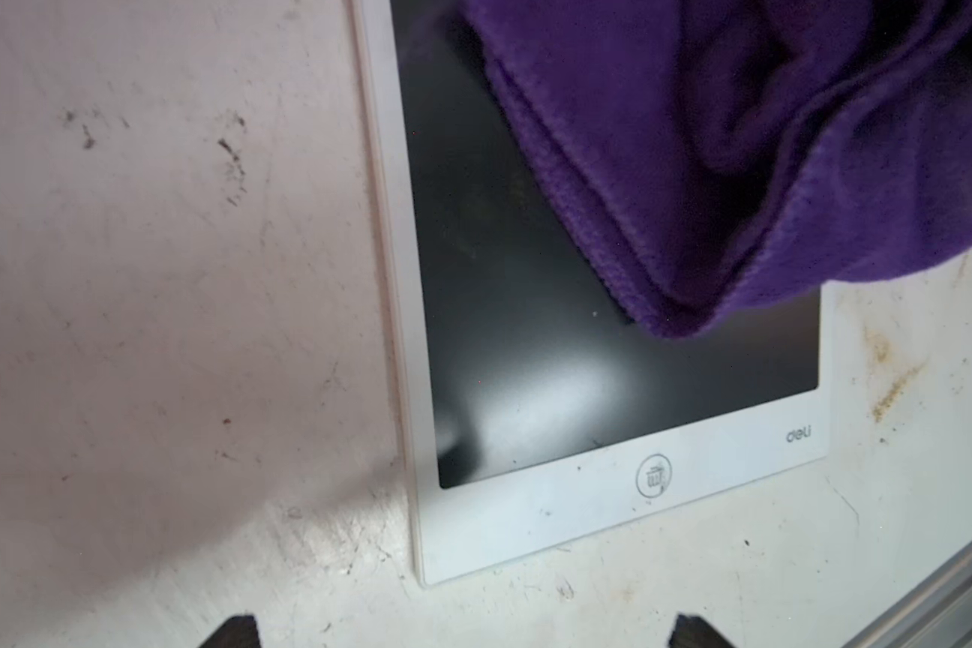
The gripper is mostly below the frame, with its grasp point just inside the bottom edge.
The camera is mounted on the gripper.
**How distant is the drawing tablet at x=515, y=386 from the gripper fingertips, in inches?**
2.6in

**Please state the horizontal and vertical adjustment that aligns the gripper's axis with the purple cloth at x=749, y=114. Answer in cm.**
right 7.8cm, then up 8.3cm

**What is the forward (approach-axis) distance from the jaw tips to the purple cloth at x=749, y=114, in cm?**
8.6cm

